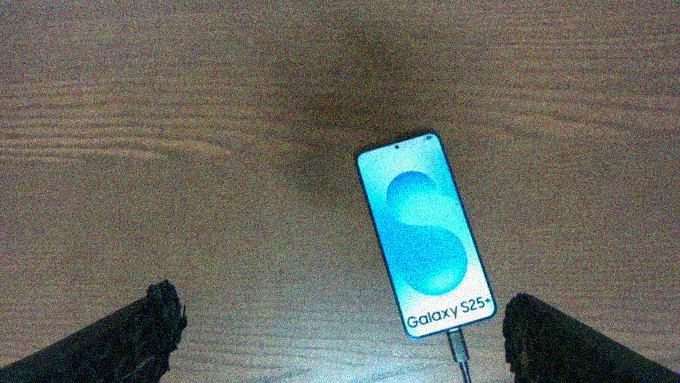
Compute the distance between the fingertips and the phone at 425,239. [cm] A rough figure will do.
roughly 20 cm
